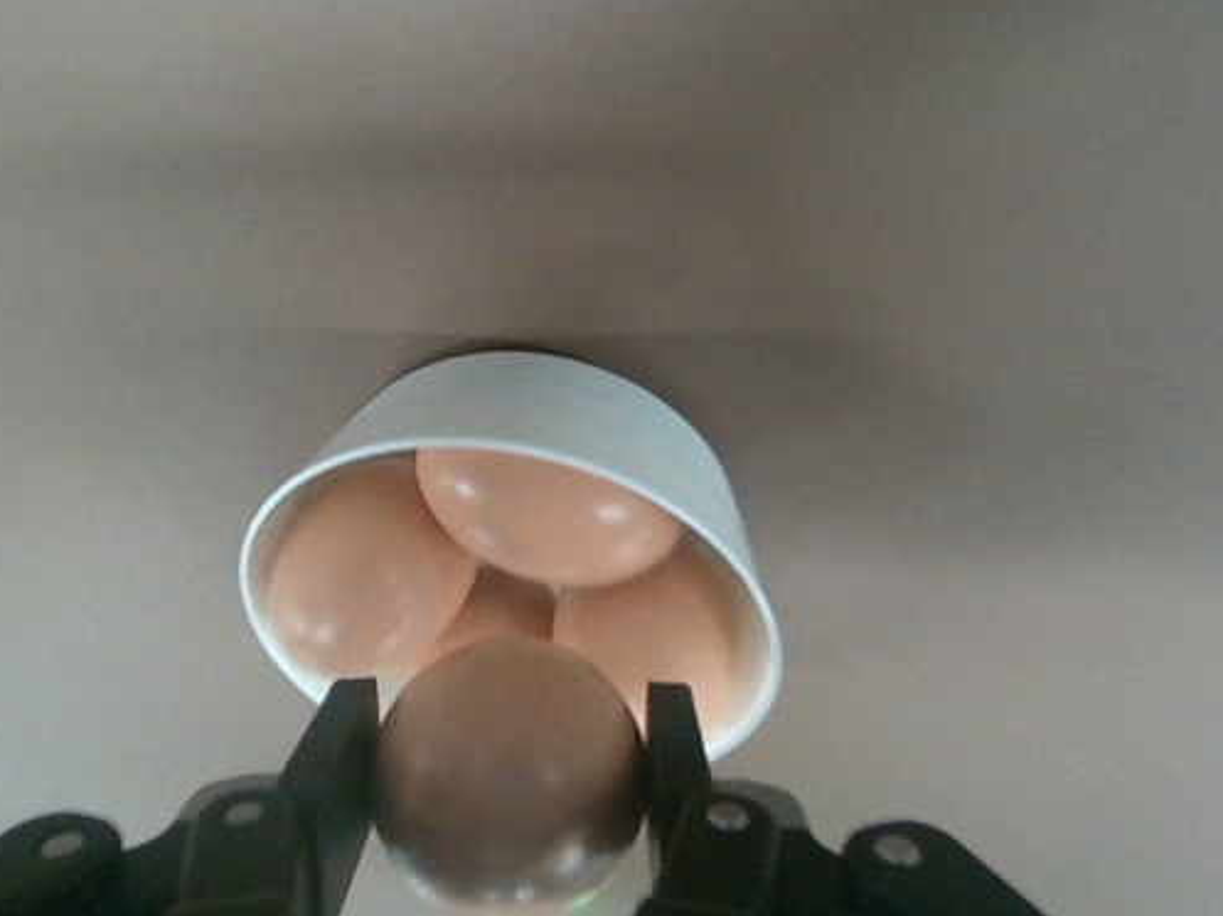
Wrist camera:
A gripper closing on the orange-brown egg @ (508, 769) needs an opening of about 4.1 cm.
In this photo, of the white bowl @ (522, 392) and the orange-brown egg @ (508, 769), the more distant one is the white bowl.
